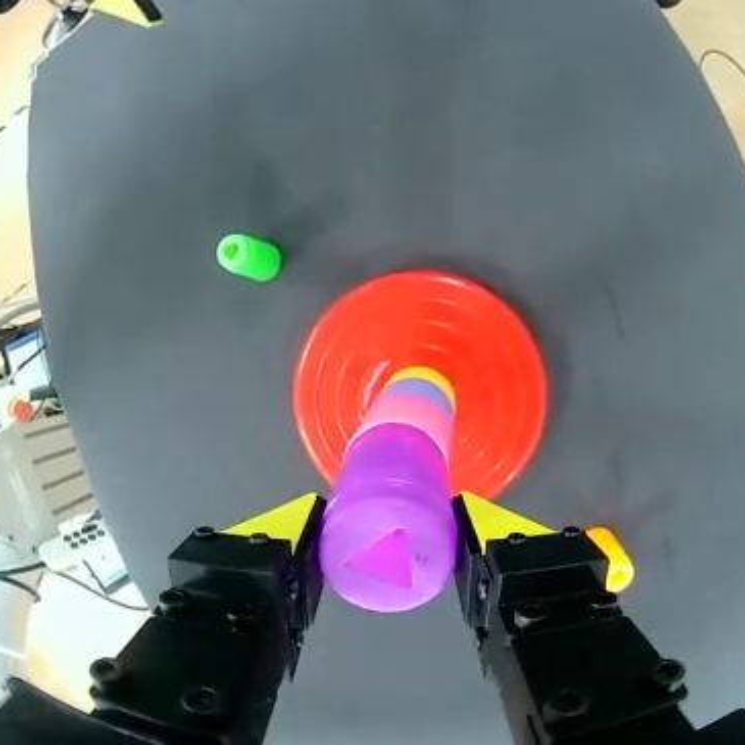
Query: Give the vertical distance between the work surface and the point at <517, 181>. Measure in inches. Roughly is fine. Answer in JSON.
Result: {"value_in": 0}
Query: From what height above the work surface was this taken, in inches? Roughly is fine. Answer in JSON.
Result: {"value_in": 11}
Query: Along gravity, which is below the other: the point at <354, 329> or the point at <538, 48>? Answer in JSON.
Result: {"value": "point at <538, 48>"}
